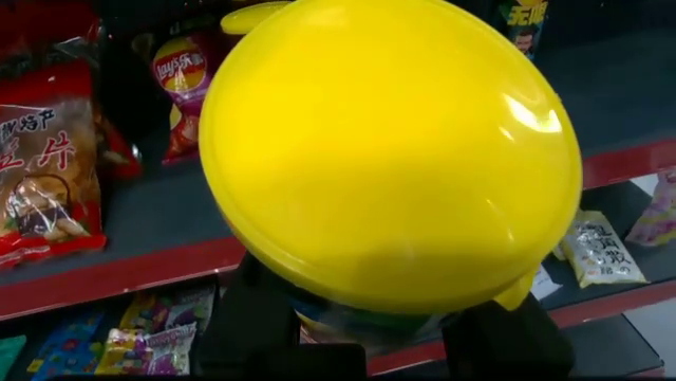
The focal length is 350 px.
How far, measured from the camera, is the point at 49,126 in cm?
42.3

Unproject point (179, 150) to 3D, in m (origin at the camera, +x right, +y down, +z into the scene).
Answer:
(-0.236, -0.064, 0.495)

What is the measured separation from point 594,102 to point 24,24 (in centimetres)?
79.7

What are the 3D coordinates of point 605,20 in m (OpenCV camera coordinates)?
(0.478, -0.314, 0.616)

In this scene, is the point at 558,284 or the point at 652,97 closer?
the point at 652,97

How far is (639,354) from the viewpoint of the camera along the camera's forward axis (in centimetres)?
95.7

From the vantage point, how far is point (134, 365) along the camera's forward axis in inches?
27.13

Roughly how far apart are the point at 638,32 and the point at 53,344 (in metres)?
1.345

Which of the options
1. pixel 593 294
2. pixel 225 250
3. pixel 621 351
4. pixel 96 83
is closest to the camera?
pixel 225 250

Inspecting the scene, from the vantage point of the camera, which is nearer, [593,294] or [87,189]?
[87,189]

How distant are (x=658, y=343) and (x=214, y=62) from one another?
1.327 meters

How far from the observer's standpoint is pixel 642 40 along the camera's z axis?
1.967 ft

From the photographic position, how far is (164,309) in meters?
0.786

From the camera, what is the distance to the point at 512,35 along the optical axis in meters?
0.459

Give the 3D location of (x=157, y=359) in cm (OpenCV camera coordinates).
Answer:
(-36.6, 32.9, 67.4)

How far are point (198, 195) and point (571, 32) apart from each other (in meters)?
0.694

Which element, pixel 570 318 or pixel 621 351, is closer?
pixel 570 318

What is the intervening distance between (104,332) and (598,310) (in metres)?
1.072

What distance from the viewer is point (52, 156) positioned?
406 millimetres

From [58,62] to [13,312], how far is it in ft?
1.060

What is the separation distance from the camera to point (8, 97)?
433 millimetres

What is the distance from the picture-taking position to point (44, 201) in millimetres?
385

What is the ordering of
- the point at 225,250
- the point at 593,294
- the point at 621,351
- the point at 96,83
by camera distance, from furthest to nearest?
1. the point at 621,351
2. the point at 593,294
3. the point at 96,83
4. the point at 225,250
